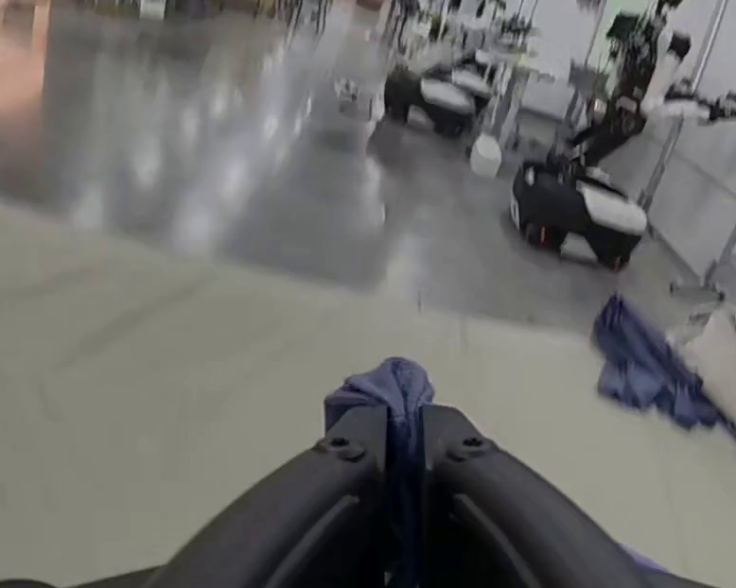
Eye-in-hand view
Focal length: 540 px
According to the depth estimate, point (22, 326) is 0.67 metres from the camera.
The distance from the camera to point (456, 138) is 3.96 metres.
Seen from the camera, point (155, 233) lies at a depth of 1.85 metres.
